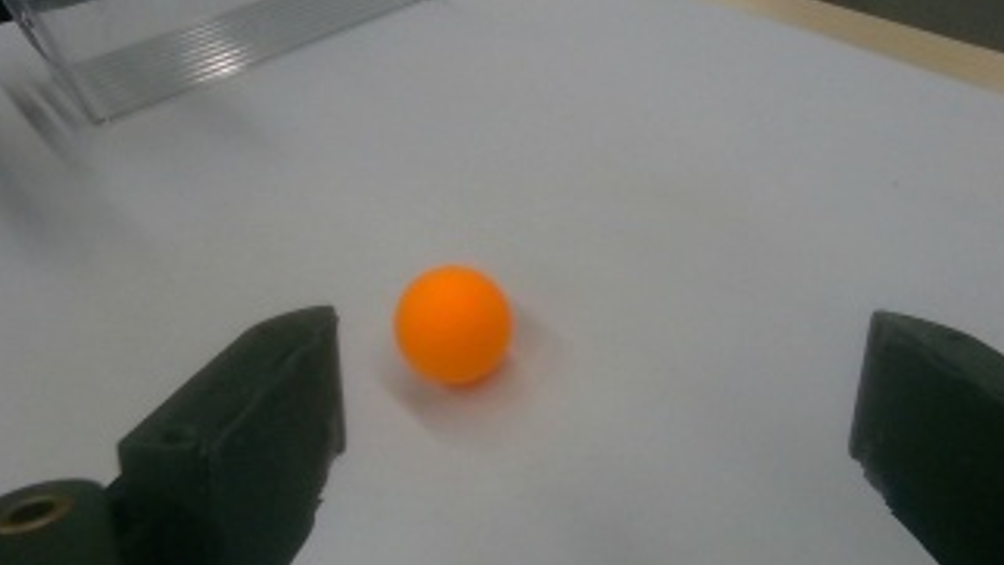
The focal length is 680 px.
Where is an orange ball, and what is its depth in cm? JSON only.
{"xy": [450, 316], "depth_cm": 21.8}
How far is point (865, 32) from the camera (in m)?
0.461
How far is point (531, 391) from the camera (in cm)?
24.0
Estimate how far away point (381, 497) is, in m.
0.214
